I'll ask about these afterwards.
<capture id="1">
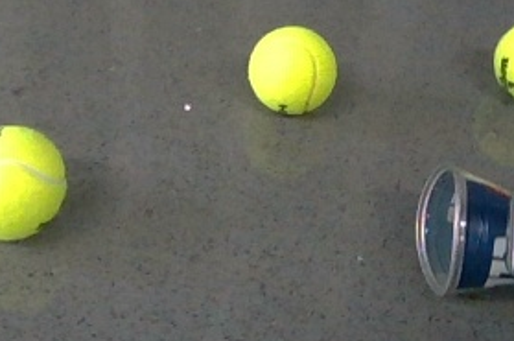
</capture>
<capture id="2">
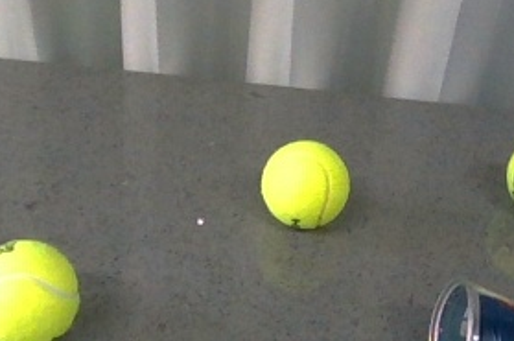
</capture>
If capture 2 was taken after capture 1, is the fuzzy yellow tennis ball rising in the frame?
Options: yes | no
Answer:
no
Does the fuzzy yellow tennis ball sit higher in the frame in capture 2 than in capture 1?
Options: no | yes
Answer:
no
